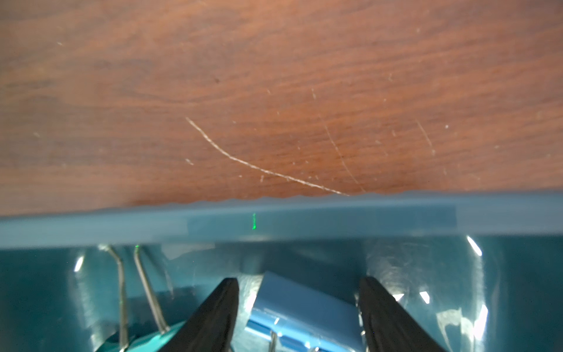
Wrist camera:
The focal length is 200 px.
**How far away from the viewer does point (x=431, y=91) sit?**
The camera is 3.6 inches from point (x=431, y=91).

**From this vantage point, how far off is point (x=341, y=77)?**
Looks like 3.7 inches.

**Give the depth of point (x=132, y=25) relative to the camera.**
Around 4.1 inches.

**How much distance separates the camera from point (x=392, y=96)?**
Depth: 3.7 inches.

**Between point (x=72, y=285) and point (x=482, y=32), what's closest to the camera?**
Looks like point (x=482, y=32).

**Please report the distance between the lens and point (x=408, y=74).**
Looks like 3.6 inches.

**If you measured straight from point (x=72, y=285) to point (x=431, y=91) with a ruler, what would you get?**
Looks like 8.6 inches.

